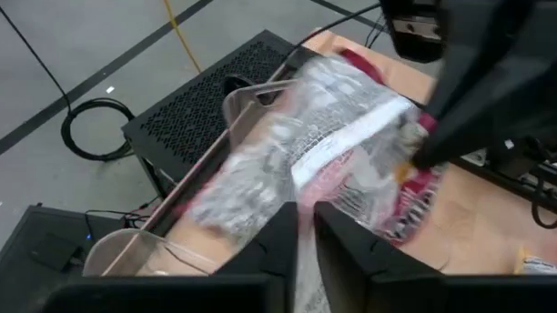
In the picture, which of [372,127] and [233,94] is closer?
[372,127]

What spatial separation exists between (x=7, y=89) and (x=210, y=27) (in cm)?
111.0

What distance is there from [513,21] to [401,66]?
18.15 inches

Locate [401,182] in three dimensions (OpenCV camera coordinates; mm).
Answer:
(52, 11, 126)

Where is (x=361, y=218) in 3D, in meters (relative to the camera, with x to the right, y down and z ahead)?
(0.033, 0.025, 0.117)

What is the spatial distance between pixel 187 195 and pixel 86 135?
47.99 inches

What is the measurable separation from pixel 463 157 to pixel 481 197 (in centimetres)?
6.3

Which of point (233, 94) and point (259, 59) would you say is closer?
point (233, 94)

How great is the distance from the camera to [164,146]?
723 millimetres

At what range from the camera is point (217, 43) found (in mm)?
1793

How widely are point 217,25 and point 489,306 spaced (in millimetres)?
2072

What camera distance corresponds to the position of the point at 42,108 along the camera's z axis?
4.547ft

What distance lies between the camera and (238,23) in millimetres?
1922

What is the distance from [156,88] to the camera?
154.1 cm

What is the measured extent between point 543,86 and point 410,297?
12.3 cm

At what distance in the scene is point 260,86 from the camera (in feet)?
1.18

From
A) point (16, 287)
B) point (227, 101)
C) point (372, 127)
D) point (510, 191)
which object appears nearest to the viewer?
point (372, 127)

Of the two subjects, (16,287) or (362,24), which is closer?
(16,287)

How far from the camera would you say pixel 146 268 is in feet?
1.06

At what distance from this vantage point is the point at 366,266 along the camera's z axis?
6.2cm

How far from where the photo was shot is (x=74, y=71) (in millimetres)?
1535

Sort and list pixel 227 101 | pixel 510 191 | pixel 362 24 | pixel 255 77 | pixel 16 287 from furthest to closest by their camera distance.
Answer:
1. pixel 362 24
2. pixel 255 77
3. pixel 16 287
4. pixel 510 191
5. pixel 227 101

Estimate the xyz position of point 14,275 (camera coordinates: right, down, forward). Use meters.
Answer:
(-0.548, 0.246, 0.599)
